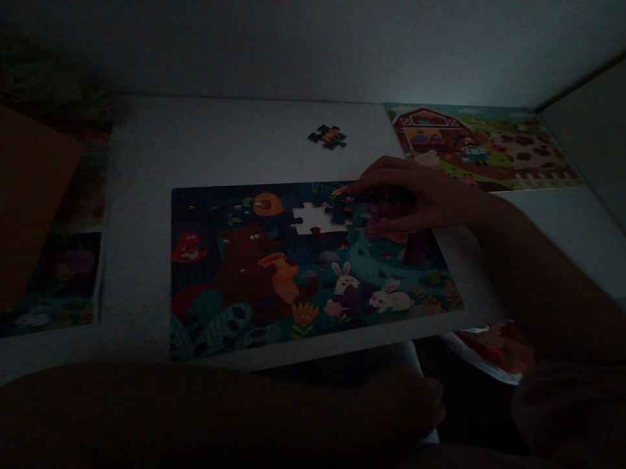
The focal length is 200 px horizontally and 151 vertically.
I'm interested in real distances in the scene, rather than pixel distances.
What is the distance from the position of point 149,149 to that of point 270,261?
9.05 inches

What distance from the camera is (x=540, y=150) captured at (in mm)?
351

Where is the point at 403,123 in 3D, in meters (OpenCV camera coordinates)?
(0.146, -0.235, 0.322)

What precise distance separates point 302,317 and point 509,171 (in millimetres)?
423

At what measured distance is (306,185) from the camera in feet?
0.844

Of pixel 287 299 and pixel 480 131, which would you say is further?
pixel 480 131

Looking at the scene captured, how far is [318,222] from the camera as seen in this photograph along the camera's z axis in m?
0.245

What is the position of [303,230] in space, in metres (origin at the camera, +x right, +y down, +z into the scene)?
(-0.011, -0.007, 0.239)

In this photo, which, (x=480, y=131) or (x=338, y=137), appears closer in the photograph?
(x=338, y=137)

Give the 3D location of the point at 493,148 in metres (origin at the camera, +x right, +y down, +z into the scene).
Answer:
(0.299, -0.188, 0.336)

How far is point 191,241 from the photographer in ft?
0.699

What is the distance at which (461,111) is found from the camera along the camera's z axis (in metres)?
0.353

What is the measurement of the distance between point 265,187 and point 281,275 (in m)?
0.142

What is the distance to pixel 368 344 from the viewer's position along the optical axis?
8.27 inches

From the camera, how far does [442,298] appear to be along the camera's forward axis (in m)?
0.239

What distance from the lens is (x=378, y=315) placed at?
0.221 metres

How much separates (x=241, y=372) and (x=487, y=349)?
896 mm

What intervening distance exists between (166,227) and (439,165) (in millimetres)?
385

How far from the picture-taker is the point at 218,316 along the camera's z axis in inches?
7.76

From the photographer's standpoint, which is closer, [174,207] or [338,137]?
[174,207]

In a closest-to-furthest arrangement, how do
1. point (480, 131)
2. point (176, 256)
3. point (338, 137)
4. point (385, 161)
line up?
point (176, 256) < point (385, 161) < point (338, 137) < point (480, 131)

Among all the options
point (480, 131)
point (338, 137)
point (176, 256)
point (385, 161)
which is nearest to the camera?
point (176, 256)

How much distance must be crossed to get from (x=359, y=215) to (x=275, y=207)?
0.105 m
